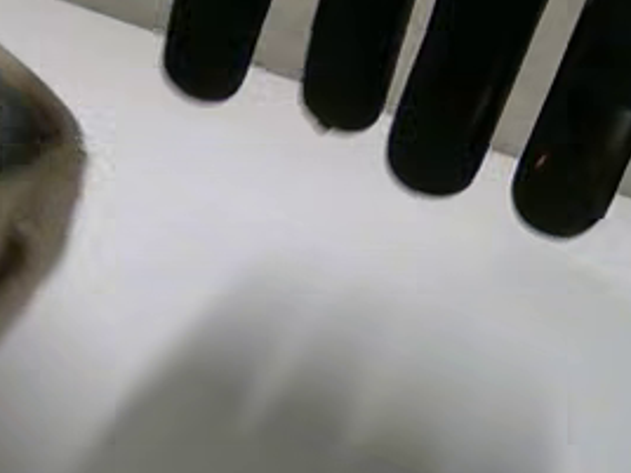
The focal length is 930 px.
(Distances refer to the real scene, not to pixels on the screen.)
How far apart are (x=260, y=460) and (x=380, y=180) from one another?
235mm

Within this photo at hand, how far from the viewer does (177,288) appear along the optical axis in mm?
248

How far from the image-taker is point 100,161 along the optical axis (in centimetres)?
31.8

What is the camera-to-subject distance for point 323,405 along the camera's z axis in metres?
0.22

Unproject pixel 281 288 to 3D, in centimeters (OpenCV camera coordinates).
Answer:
(-1.0, 1.5, 26.8)

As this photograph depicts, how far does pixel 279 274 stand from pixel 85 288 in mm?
65

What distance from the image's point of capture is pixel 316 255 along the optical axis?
0.987 feet

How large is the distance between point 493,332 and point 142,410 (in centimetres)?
13.2

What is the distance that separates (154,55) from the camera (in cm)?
50.6

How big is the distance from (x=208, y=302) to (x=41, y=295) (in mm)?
45

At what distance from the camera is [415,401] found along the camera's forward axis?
0.23 metres

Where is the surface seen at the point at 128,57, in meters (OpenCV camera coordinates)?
(-0.097, -0.093, 0.479)

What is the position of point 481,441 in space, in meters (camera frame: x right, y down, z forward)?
(0.039, 0.049, 0.224)

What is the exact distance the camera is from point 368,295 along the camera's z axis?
0.935 ft

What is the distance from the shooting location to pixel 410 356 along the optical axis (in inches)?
10.00

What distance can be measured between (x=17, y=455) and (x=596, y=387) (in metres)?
0.17

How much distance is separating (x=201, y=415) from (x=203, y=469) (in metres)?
0.02

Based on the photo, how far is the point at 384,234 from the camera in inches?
13.48
